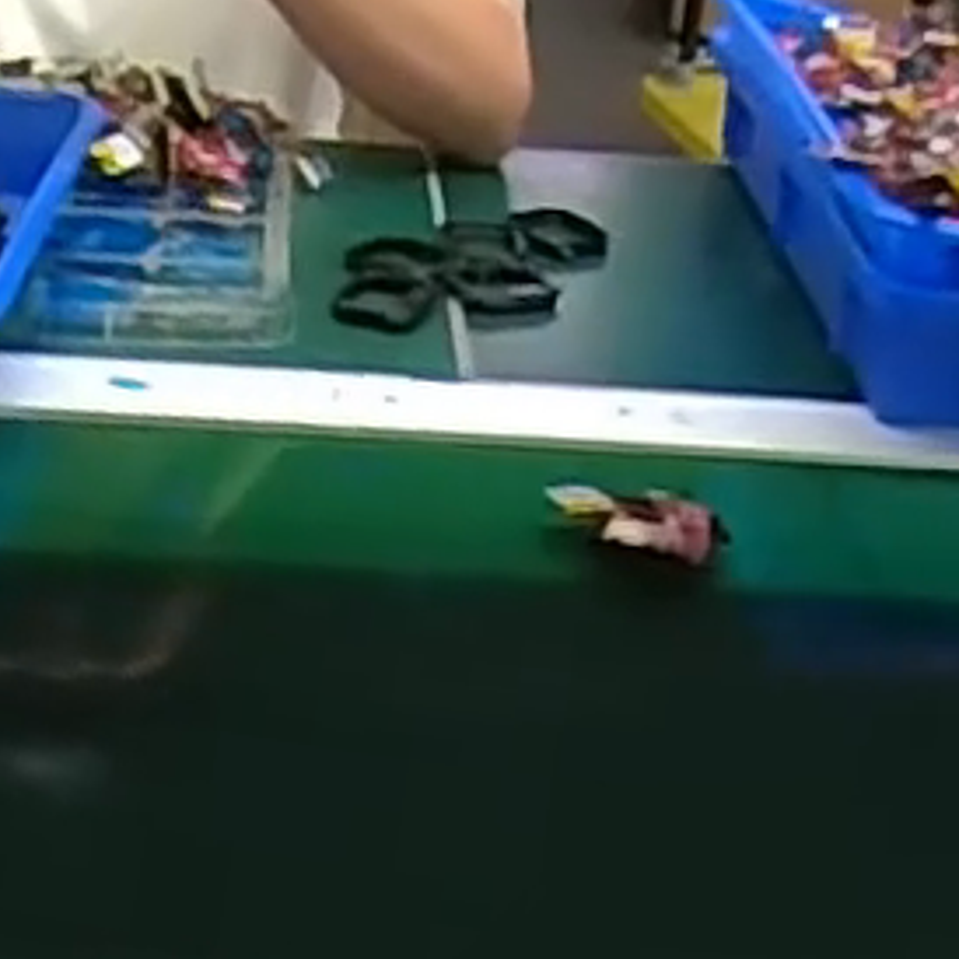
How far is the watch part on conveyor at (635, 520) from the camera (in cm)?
69.7
